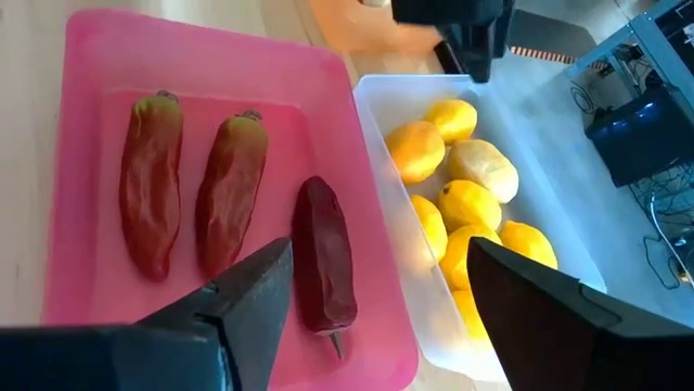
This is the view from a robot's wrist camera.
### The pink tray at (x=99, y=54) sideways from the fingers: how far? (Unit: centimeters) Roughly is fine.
18 centimeters left.

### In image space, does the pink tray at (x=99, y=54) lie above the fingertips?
Yes.

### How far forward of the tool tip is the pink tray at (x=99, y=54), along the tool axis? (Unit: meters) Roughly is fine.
0.16 meters.

